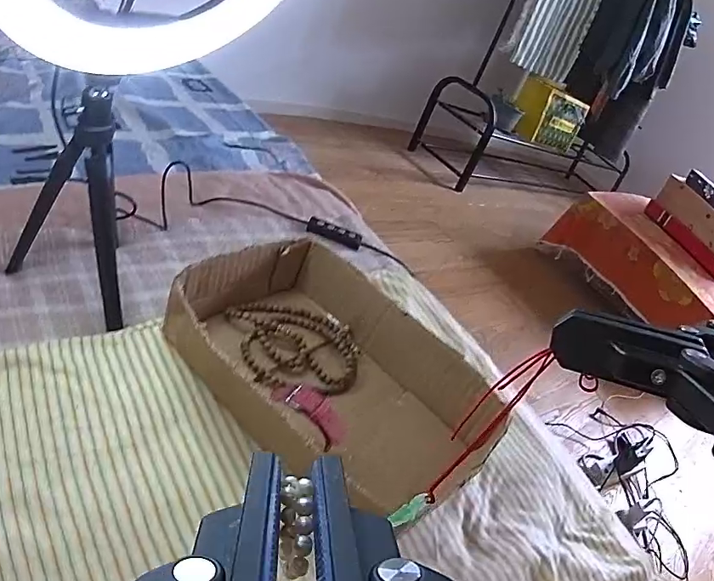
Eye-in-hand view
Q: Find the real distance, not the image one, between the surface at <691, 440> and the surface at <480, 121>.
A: 142.1 centimeters or so.
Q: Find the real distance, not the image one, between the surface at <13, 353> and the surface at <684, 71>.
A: 335.8 centimeters or so.
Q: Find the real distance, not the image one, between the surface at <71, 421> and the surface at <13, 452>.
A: 5.1 centimeters or so.
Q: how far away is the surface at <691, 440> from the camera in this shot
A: 130.2 centimeters or so.
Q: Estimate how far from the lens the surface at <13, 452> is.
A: Roughly 28.3 centimeters.
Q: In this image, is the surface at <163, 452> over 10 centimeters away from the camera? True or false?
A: True.
